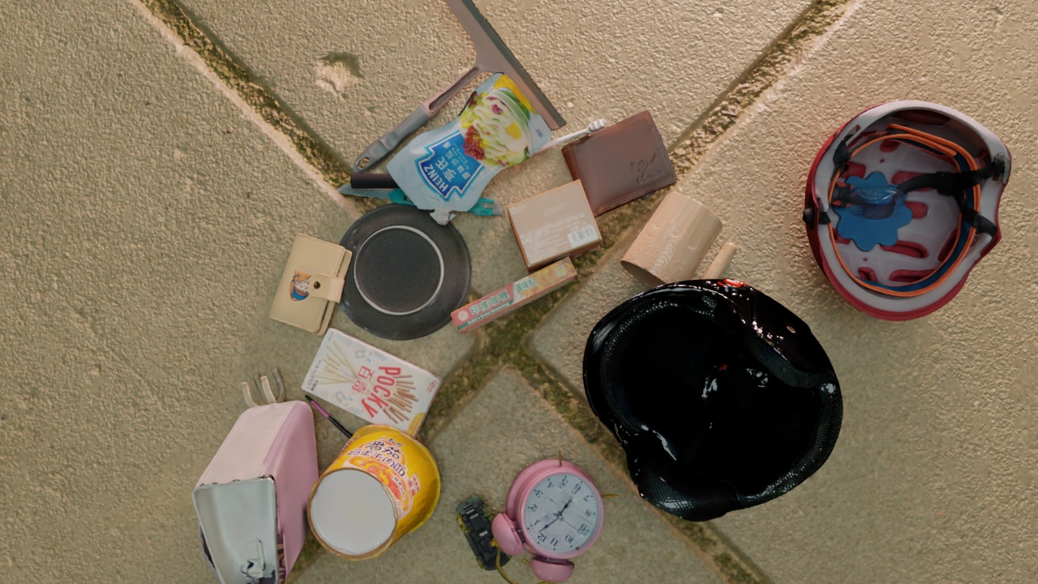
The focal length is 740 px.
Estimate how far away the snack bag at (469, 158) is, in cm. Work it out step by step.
Edge pixels: (410, 200), (529, 101)
Physical span ≈ 19.1 cm
Span in pixels = √((529 - 410)² + (200 - 101)²) = 155 px
Distance = focal length · physical span / span in pixels = 740 · 19.1 / 155 = 91.2 cm
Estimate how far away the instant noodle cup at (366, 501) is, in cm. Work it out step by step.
Edge pixels: (418, 441), (332, 552)
Physical span ≈ 16.4 cm
Span in pixels = √((418 - 332)² + (552 - 441)²) = 140 px
Distance = focal length · physical span / span in pixels = 740 · 16.4 / 140 = 86.7 cm
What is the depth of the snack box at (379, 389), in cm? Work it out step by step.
Edge pixels: (313, 357), (428, 410)
Physical span ≈ 15.7 cm
Span in pixels = √((428 - 313)² + (410 - 357)²) = 127 px
Distance = focal length · physical span / span in pixels = 740 · 15.7 / 127 = 91.5 cm
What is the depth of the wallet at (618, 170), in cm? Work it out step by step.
Edge pixels: (571, 177), (662, 139)
Physical span ≈ 12.4 cm
Span in pixels = √((662 - 571)² + (177 - 139)²) = 99 px
Distance = focal length · physical span / span in pixels = 740 · 12.4 / 99 = 92.7 cm
